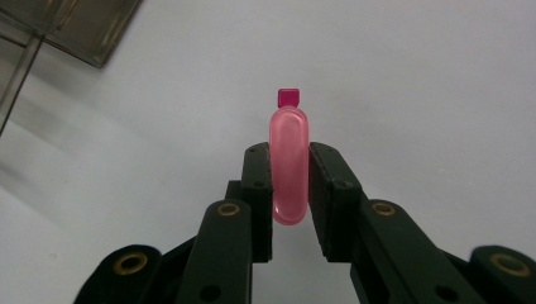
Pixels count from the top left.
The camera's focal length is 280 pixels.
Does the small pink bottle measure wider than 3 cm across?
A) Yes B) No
B
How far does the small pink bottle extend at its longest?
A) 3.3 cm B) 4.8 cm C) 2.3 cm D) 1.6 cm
B
